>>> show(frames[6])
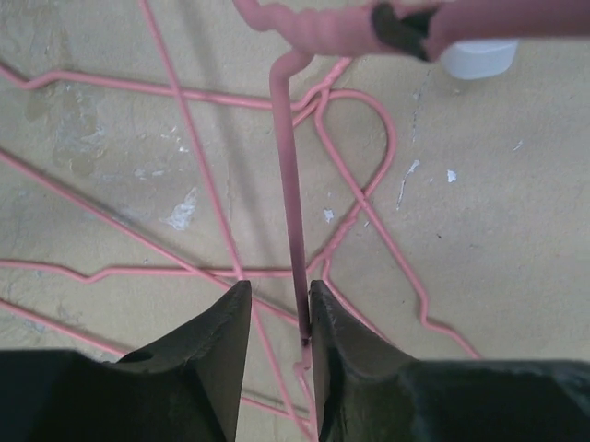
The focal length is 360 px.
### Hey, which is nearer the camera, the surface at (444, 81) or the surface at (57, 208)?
the surface at (444, 81)

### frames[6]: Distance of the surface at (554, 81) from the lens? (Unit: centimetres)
17.7 centimetres

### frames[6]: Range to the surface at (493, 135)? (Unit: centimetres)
18.9 centimetres

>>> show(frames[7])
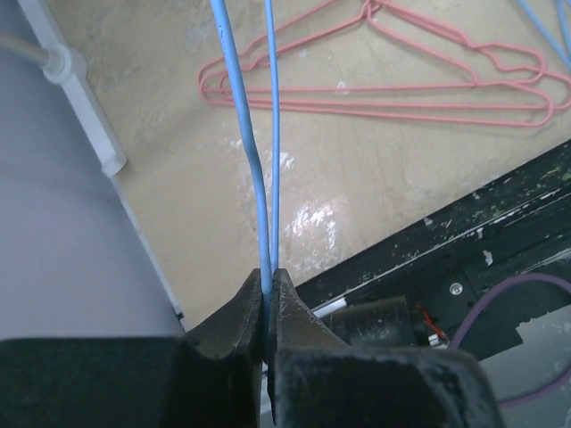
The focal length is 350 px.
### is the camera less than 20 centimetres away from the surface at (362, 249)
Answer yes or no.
no

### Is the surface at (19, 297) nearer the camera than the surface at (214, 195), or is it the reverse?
the surface at (19, 297)

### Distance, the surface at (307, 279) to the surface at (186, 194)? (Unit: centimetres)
20.1 centimetres

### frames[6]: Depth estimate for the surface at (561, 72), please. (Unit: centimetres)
17.6 centimetres

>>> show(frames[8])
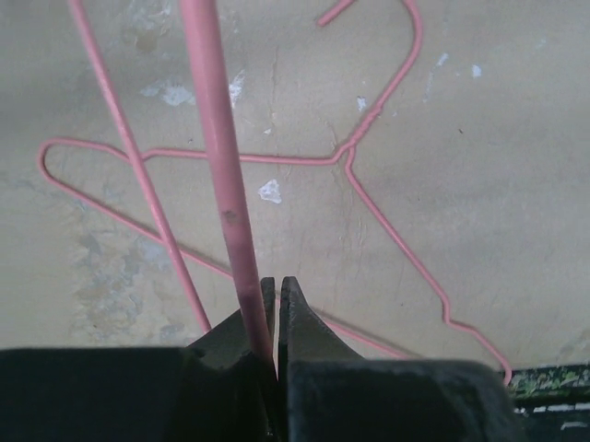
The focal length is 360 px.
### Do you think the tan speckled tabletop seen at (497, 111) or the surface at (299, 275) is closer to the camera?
the tan speckled tabletop seen at (497, 111)

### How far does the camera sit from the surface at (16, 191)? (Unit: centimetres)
27.8 centimetres

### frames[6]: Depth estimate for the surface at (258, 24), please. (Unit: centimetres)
17.4 centimetres

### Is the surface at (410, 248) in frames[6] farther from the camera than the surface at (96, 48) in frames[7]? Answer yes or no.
no

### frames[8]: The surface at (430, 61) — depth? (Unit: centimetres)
21.9 centimetres

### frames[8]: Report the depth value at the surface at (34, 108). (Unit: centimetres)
25.4 centimetres

